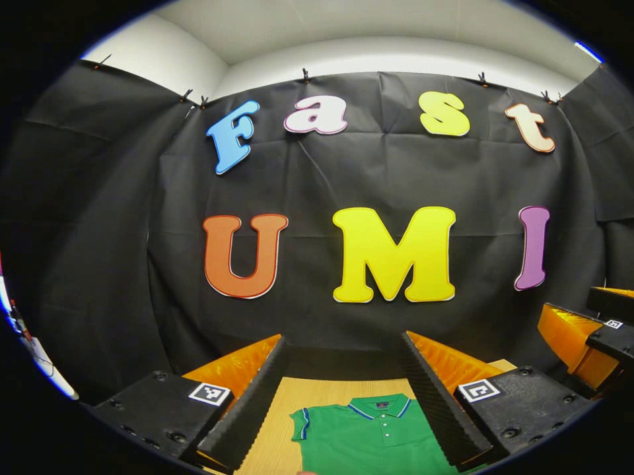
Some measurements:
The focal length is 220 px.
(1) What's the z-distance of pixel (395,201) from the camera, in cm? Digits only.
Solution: 54.3
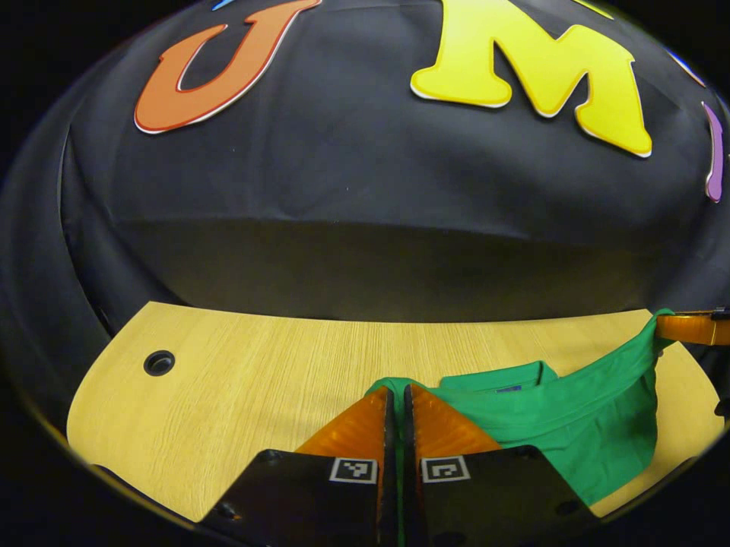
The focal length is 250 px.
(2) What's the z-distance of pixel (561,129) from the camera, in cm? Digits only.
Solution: 20.0
